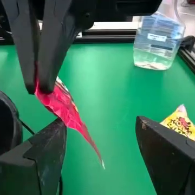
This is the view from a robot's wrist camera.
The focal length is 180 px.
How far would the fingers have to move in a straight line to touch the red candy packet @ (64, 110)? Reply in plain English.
Estimated at 2.5 cm.
